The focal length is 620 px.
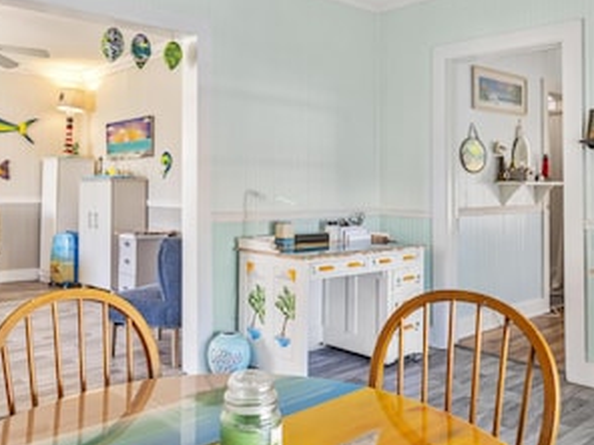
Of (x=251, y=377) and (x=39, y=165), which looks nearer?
(x=251, y=377)

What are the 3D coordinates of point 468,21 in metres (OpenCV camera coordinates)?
(1.24, -1.48, 4.48)

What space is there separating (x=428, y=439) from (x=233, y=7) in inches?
135

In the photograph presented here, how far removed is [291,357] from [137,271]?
2547 millimetres

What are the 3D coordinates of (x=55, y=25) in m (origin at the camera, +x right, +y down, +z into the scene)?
(-2.27, -1.85, 5.60)

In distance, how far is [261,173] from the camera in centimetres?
429

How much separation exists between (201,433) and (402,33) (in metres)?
4.25

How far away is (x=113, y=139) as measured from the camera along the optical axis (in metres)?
7.41

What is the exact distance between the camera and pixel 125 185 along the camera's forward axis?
258 inches

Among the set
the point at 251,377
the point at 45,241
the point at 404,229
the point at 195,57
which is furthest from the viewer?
the point at 45,241

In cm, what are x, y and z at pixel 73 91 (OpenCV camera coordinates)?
(-295, -173, 791)

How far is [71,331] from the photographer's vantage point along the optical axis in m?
5.17

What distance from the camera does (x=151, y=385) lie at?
1.59m

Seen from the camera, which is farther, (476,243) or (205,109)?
(476,243)

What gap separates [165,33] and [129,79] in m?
3.60

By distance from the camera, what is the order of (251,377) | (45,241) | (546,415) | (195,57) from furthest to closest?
1. (45,241)
2. (195,57)
3. (546,415)
4. (251,377)

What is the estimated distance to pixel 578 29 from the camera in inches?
154

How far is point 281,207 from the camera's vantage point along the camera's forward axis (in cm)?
442

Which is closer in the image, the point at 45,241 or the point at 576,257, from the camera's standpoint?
the point at 576,257

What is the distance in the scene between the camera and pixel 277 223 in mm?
4256

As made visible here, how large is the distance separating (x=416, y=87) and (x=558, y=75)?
7.76 ft

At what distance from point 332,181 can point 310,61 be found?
931 mm

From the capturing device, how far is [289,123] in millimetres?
4451
